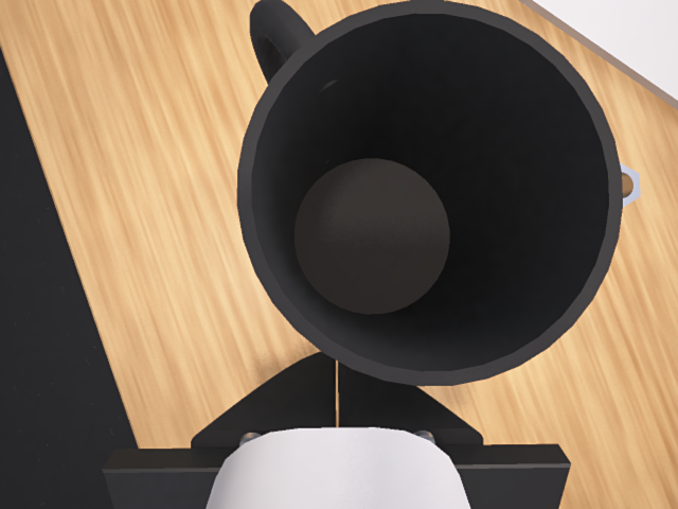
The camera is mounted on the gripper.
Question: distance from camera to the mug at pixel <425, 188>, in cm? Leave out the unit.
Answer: 18.9

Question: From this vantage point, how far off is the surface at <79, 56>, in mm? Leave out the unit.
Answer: 190

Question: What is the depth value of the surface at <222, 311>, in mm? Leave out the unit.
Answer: 187

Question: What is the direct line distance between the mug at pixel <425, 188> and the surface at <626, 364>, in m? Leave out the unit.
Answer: 0.133

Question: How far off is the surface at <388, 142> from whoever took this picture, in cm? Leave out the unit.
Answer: 16.5

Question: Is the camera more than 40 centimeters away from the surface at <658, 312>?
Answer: no

